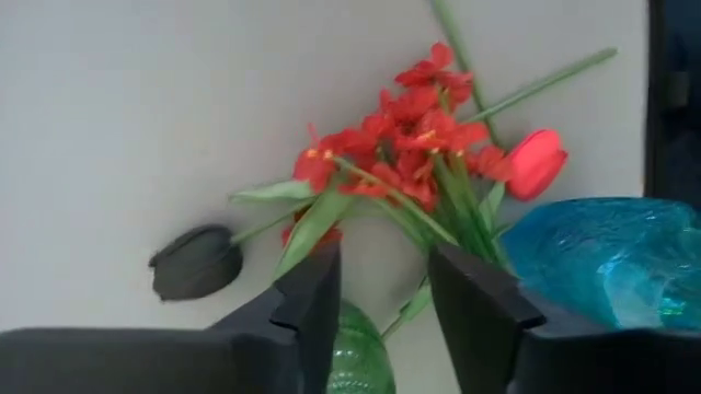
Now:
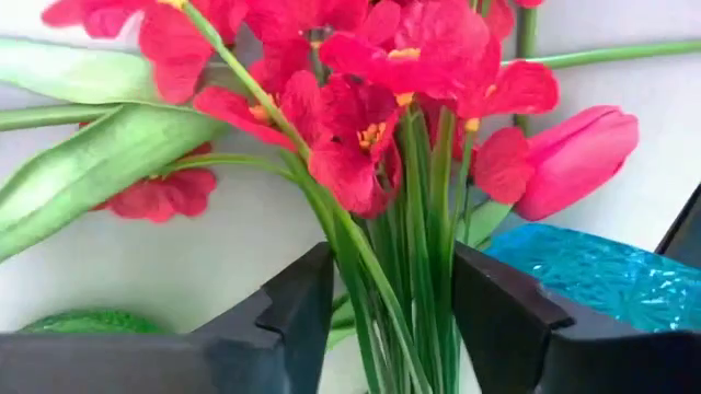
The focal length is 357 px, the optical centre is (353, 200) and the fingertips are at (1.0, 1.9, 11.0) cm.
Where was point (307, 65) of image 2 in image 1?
[378, 159]
